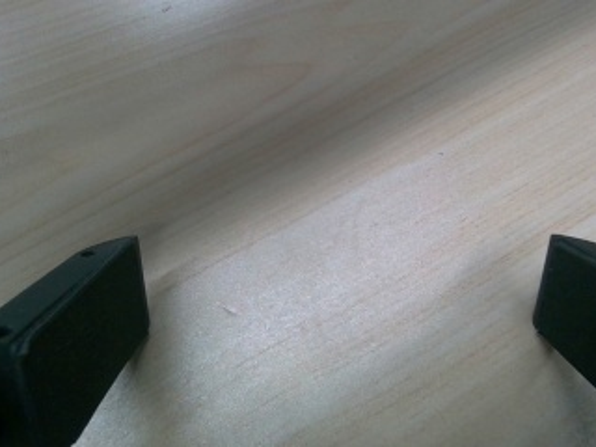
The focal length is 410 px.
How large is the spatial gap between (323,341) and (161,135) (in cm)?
9.1

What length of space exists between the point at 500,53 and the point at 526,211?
7.5 centimetres

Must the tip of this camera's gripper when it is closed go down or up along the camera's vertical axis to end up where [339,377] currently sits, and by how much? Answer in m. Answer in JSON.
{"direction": "down", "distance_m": 0.034}

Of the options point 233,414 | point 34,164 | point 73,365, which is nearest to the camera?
point 73,365

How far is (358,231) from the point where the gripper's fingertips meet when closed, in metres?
0.019

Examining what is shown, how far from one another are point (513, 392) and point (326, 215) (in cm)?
7.3

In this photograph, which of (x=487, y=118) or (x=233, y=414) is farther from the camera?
(x=487, y=118)

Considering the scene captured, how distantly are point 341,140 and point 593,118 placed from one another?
0.098 metres

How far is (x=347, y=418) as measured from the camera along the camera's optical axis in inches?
4.17

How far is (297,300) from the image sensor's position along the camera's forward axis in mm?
119

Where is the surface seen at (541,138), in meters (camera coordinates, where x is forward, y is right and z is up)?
(0.148, 0.090, 0.031)

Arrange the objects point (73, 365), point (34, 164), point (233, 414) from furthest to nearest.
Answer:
1. point (34, 164)
2. point (233, 414)
3. point (73, 365)

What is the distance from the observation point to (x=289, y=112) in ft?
0.491

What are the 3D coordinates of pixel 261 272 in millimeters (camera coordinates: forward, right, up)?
(122, -11, -15)

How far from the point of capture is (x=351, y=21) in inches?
6.81

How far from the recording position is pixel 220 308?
0.117 meters

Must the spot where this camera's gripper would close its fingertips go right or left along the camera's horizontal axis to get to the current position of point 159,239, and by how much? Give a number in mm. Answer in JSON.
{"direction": "left", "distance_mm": 53}

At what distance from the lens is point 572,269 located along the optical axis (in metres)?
0.081

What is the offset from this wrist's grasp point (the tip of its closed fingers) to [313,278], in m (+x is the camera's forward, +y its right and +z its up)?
(0.009, -0.005, -0.009)

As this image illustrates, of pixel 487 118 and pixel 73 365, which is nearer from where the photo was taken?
pixel 73 365

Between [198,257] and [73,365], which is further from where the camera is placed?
[198,257]

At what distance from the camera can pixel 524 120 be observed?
0.151 metres

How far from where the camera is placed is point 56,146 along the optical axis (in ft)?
0.462

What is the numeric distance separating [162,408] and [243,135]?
0.091 m

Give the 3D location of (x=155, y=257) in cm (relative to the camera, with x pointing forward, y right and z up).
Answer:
(12.4, -4.3, -1.1)

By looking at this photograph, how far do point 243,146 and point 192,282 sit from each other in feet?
0.168

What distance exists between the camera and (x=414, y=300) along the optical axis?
0.394 ft
